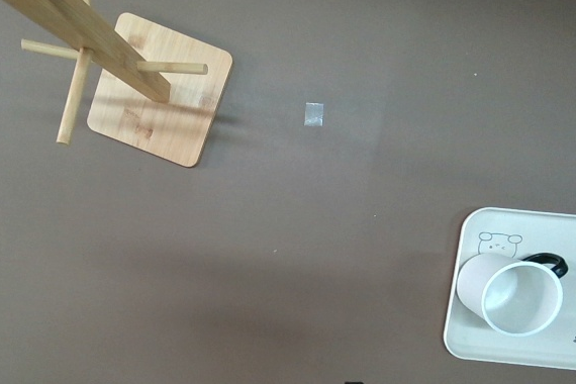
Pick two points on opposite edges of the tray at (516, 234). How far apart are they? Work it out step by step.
Real span ≈ 22.2 cm
Edge pixels: (508, 363), (522, 210)
Apparent span = √((522 - 508)² + (363 - 210)²) = 154 px
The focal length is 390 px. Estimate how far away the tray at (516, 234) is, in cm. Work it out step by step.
Distance from the camera = focal length · real span / apparent span = 390 · 22.2 / 154 = 56.2 cm
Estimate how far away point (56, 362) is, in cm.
59.6
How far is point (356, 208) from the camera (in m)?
0.543
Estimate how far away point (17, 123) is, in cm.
54.4
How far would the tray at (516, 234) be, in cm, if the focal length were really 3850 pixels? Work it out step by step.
Distance from the camera = focal length · real span / apparent span = 3850 · 22.2 / 154 = 555.0 cm
